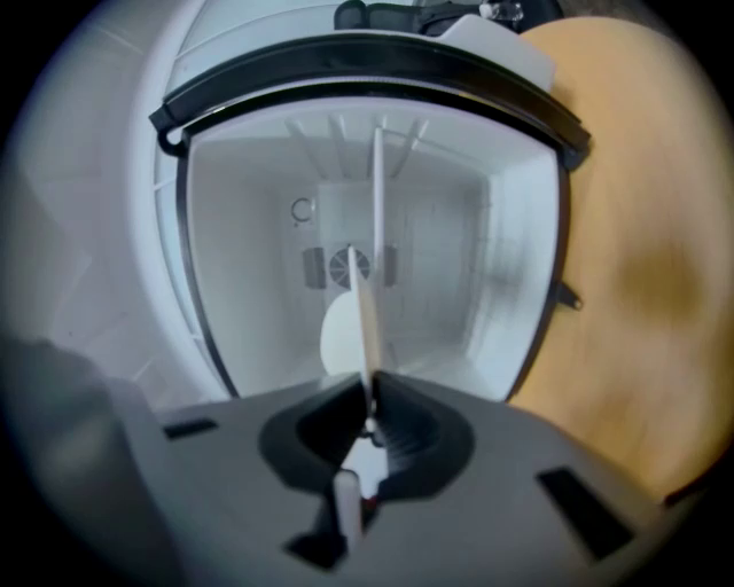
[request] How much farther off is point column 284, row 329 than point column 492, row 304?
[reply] In this image, point column 284, row 329 is behind point column 492, row 304 by roughly 6.7 cm.
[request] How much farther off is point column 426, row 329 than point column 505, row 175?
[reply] In this image, point column 426, row 329 is behind point column 505, row 175 by roughly 20.3 cm.
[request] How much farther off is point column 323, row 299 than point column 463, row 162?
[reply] In this image, point column 323, row 299 is behind point column 463, row 162 by roughly 17.7 cm.
